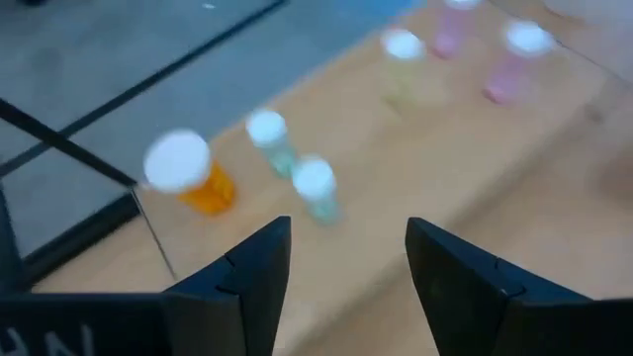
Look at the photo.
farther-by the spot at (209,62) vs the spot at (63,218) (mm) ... 310
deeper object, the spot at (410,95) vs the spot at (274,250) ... spot at (410,95)
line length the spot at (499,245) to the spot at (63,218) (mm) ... 1713
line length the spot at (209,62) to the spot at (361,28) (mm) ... 834
